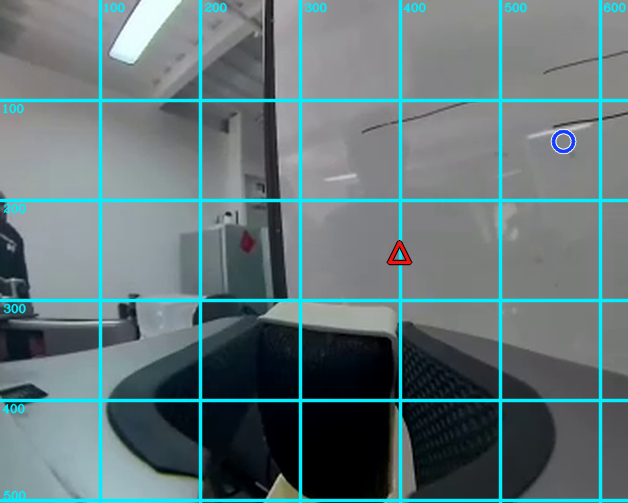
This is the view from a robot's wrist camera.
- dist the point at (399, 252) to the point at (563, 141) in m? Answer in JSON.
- {"value_m": 0.197}
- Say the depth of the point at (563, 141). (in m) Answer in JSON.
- {"value_m": 0.175}
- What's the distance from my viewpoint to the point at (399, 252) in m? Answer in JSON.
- {"value_m": 0.266}
